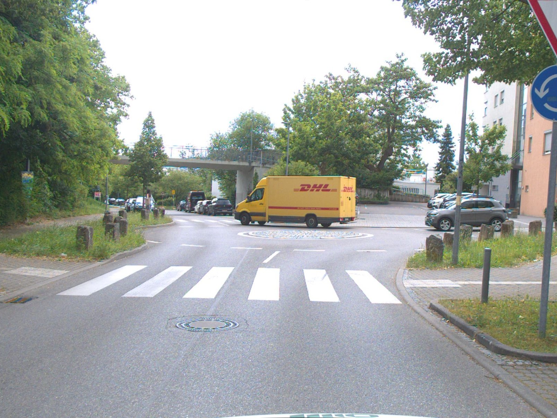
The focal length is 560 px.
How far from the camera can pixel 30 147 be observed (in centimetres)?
1838

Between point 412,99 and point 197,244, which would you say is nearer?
point 197,244

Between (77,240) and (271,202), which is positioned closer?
(77,240)

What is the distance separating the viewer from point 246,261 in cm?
1407

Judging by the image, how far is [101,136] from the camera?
18.0 m

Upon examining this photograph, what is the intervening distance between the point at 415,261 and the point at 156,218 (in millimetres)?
18421

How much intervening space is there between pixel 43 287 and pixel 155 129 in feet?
107

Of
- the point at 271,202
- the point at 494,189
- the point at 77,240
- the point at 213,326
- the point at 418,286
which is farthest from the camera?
the point at 494,189

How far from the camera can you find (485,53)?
755cm

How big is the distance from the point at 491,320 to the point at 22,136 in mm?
19175

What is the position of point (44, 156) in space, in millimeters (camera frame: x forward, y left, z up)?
(19427, 7918, 1696)

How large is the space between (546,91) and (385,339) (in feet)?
10.4

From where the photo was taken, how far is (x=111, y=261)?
527 inches

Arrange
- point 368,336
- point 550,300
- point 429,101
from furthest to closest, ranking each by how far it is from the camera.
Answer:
point 429,101 → point 550,300 → point 368,336

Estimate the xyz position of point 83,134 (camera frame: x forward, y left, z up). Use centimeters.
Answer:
(1943, 661, 241)

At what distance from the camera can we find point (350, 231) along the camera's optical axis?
2702 cm

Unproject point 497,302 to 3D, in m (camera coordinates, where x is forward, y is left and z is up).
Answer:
(8.01, -3.18, -1.29)

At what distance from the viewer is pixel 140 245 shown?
16541 mm

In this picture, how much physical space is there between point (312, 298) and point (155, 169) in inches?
1291

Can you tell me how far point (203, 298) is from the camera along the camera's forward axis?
8.92m

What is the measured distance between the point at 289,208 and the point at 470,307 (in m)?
23.3

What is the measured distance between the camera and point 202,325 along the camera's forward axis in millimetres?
7015
